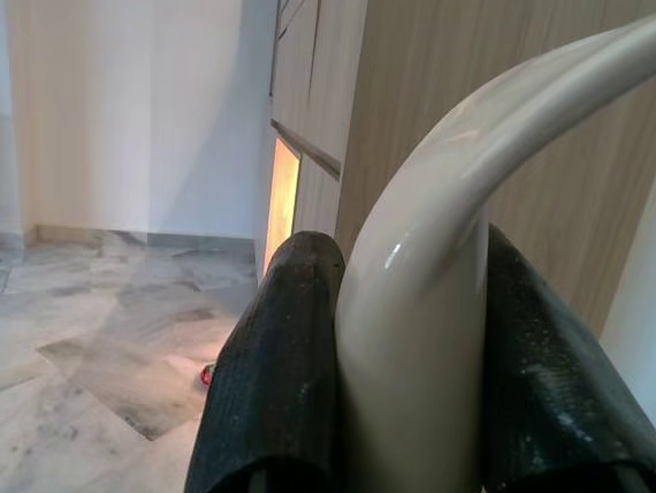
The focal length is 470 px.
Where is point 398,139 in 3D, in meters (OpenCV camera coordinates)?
(0.088, -0.132, 0.576)

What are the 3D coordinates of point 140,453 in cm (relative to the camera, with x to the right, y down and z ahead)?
(-43.2, 47.8, 108.1)

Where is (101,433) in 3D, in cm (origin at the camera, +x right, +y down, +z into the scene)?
(-54.3, 45.0, 112.7)

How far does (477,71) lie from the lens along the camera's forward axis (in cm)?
55.8

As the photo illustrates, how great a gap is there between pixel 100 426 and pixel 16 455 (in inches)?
6.65

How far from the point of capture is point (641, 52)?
80 mm

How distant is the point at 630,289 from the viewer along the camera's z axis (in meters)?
0.688

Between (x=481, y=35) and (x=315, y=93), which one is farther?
(x=315, y=93)

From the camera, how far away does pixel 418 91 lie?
55.8 cm

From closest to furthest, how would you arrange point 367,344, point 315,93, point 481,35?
point 367,344, point 481,35, point 315,93

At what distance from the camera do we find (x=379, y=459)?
0.068 meters

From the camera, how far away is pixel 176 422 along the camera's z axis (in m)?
1.195

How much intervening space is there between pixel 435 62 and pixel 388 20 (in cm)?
7.4

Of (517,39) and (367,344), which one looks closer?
(367,344)

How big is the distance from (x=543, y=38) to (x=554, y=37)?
0.014 meters

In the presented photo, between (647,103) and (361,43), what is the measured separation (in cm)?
39.7

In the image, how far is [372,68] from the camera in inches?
21.42

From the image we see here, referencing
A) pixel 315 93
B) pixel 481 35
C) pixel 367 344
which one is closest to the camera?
pixel 367 344

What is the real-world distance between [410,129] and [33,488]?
102.1 cm

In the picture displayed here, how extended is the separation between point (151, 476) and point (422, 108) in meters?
0.954

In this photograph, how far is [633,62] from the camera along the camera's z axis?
3.19 inches

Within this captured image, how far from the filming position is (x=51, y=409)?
1.188 metres
